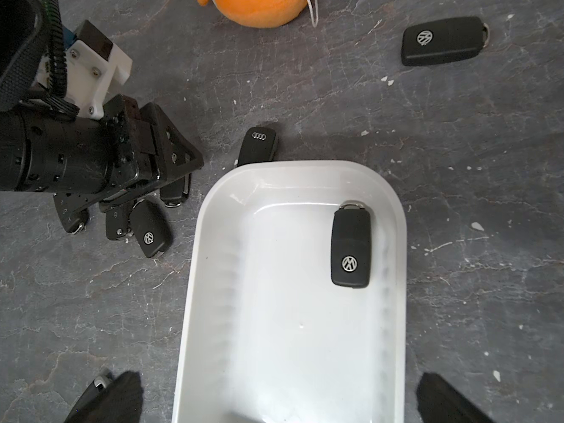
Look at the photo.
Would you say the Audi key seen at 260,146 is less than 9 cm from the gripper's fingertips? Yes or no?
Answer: No
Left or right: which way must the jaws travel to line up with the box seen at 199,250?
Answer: Left
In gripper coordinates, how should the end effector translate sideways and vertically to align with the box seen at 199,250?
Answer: 7.2 cm to the left; 3.8 cm down
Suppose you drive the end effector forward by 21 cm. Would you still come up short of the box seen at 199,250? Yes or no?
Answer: No
